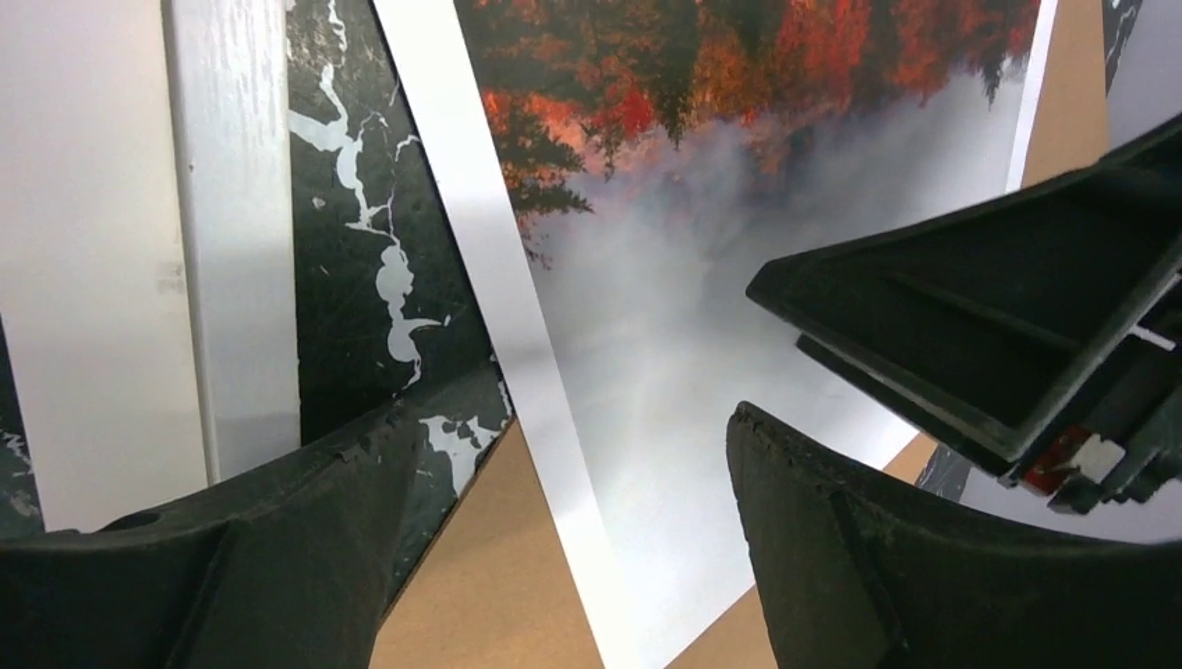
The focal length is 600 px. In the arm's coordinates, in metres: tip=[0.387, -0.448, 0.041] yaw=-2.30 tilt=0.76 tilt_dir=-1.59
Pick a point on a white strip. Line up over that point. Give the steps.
White strip: at (457, 173)
Where the gripper would land: (522, 377)
Gap right in the image ≈ -0.015 m
Gap up in the image ≈ 0.057 m
Image right, in the arm's axes = (cos(yaw), sin(yaw)) = (cos(-2.30), sin(-2.30)) = (-0.666, -0.746)
Image up, in the arm's axes = (-sin(yaw), cos(yaw)) = (0.746, -0.666)
Move = gap right × image right + gap up × image up = -0.015 × (-0.666, -0.746) + 0.057 × (0.746, -0.666) = (0.053, -0.027) m
New position = tip + move = (0.387, -0.448) + (0.053, -0.027) = (0.440, -0.475) m
Length of the move = √(0.053² + (-0.027)²) = 0.059 m
Lined up before moving (within 0.02 m)? 0.059 ≥ 0.02, so no
